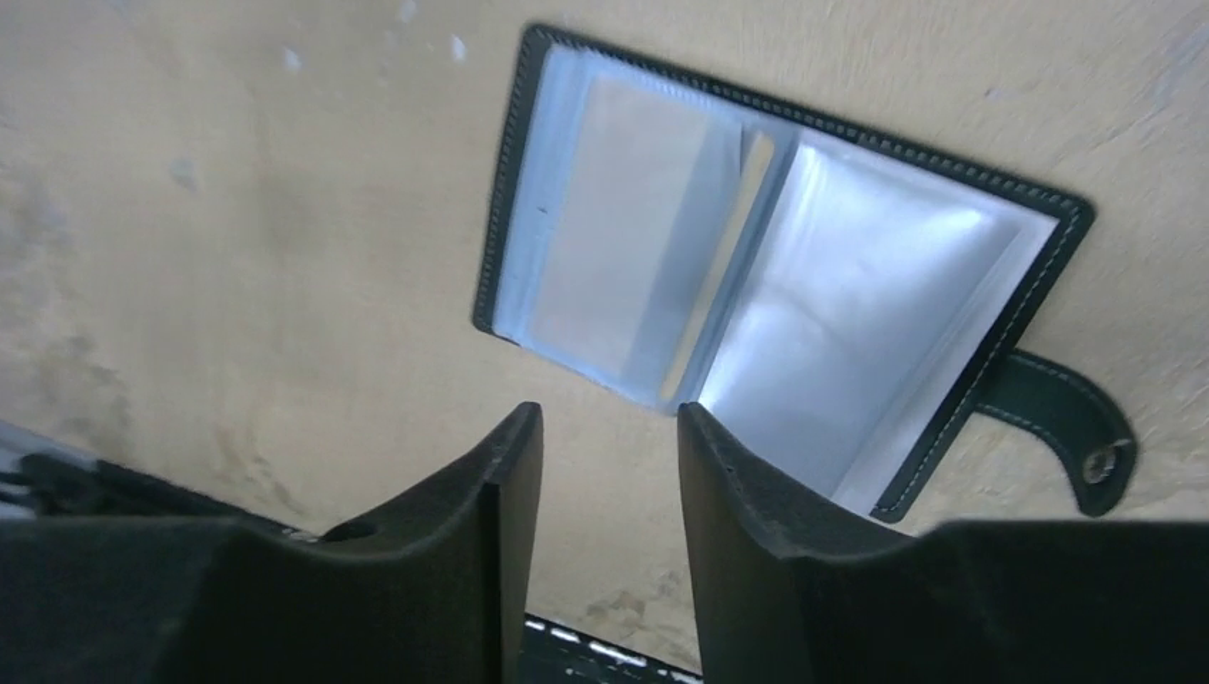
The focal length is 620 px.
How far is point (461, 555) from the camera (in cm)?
7.0
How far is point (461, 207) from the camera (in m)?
0.216
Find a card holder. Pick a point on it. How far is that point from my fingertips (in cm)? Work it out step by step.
Where the fingertips would meet: at (609, 415), depth: about 15.0 cm
Card holder: at (766, 264), depth: about 17.5 cm
Ahead = object depth - fingertip depth = 17.5 - 15.0 = 2.5 cm
Right of the fingertips: about 4.4 cm
Down from the fingertips: about -4.0 cm
Distance = sqrt(ahead^2 + right^2 + down^2) = sqrt(2.5^2 + 4.4^2 + (-4.0)^2) = 6.5 cm
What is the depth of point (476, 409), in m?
0.248
